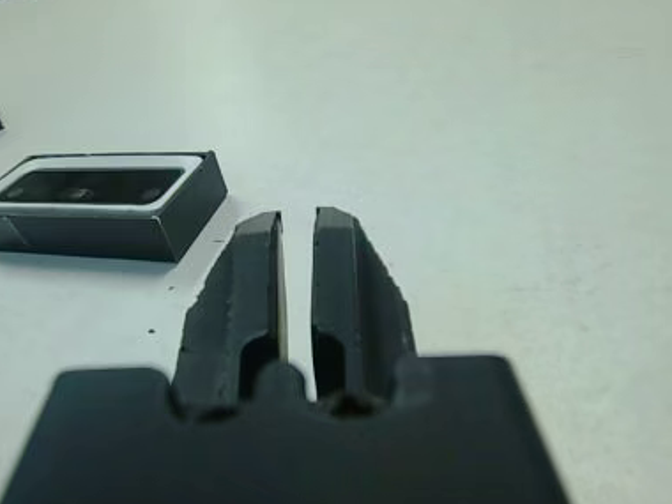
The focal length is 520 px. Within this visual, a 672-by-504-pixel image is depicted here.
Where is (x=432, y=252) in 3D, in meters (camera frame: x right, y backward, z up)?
(0.032, -0.180, 0.000)

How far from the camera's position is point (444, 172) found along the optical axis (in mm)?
216

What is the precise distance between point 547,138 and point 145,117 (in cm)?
22.9

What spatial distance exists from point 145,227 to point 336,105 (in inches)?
5.39

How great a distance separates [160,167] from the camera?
216mm

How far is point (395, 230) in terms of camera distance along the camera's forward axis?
0.631ft

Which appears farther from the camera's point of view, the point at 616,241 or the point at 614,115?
the point at 614,115

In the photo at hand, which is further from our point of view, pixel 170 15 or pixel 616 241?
pixel 170 15

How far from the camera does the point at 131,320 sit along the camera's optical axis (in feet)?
0.582

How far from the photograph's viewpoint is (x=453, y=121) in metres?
0.248

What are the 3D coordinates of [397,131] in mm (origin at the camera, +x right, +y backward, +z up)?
(29, -249, 57)

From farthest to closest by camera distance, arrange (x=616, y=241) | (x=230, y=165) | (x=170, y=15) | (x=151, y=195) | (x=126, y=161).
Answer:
1. (x=170, y=15)
2. (x=230, y=165)
3. (x=126, y=161)
4. (x=151, y=195)
5. (x=616, y=241)

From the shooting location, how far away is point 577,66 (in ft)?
0.880

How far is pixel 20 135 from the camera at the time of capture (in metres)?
0.333

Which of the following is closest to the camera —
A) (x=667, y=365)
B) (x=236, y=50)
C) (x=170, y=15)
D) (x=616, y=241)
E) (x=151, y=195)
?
(x=667, y=365)

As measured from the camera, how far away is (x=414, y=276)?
0.173m

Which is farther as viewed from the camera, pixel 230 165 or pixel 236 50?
pixel 236 50

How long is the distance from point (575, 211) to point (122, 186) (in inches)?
6.70

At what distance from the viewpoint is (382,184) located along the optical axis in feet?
0.709

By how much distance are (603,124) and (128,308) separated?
0.660 ft

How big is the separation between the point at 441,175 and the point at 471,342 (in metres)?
0.086

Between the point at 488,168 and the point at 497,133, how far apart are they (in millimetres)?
28

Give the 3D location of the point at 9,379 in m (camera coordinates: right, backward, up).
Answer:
(-0.107, -0.164, -0.042)
